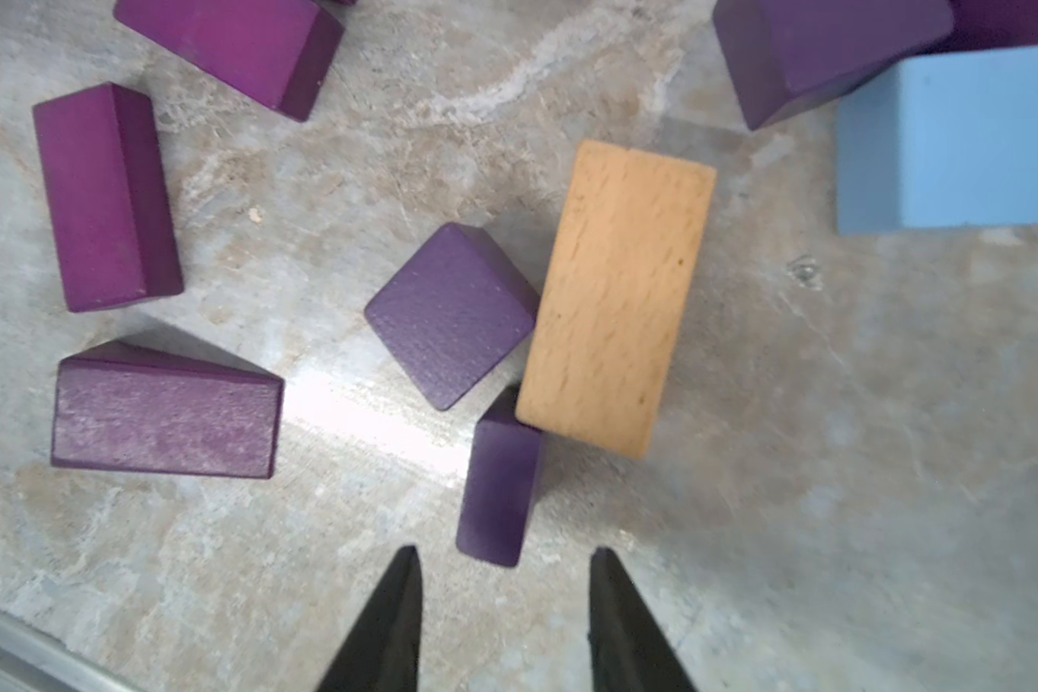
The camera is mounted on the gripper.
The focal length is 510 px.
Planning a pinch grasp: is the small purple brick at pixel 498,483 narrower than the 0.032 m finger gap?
Yes

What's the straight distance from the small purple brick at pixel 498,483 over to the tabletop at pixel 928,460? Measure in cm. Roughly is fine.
About 12 cm apart.

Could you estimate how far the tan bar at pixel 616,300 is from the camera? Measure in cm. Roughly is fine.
Depth: 13 cm.

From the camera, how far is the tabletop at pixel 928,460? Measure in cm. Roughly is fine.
15 cm.

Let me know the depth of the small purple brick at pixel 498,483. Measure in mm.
132 mm.

